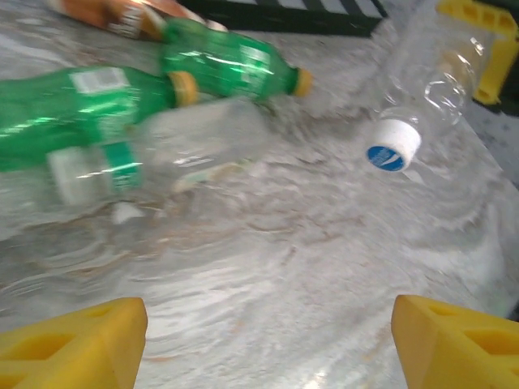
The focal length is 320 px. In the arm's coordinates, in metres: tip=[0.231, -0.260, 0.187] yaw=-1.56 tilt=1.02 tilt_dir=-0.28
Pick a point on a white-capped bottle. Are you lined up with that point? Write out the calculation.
White-capped bottle: at (422, 91)
Spot straight below the gripper: (168, 347)
Gap right in the picture ≈ 0.109 m
Gap up in the picture ≈ 0.140 m
Picture right, in the arm's axes = (cos(yaw), sin(yaw)) = (cos(-1.56), sin(-1.56)) = (0.011, -1.000)
Picture up, in the arm's axes = (-sin(yaw), cos(yaw)) = (1.000, 0.011)
Move = gap right × picture right + gap up × picture up = 0.109 × (0.011, -1.000) + 0.140 × (1.000, 0.011) = (0.141, -0.107) m
Target = tip + move = (0.231, -0.260) + (0.141, -0.107) = (0.372, -0.367) m
Distance to move = √(0.141² + (-0.107)²) = 0.177 m
Lined up (within 0.02 m)? 0.177 ≥ 0.02, so no
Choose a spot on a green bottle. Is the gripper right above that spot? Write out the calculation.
Green bottle: at (229, 64)
Spot straight below the gripper: (168, 347)
Gap right in the picture ≈ 0.013 m
Gap up in the picture ≈ 0.240 m
Picture right, in the arm's axes = (cos(yaw), sin(yaw)) = (cos(-1.56), sin(-1.56)) = (0.011, -1.000)
Picture up, in the arm's axes = (-sin(yaw), cos(yaw)) = (1.000, 0.011)
Move = gap right × picture right + gap up × picture up = 0.013 × (0.011, -1.000) + 0.240 × (1.000, 0.011) = (0.240, -0.010) m
Target = tip + move = (0.231, -0.260) + (0.240, -0.010) = (0.471, -0.270) m
Distance to move = √(0.240² + (-0.010)²) = 0.240 m
Lined up (within 0.02 m)? 0.240 ≥ 0.02, so no
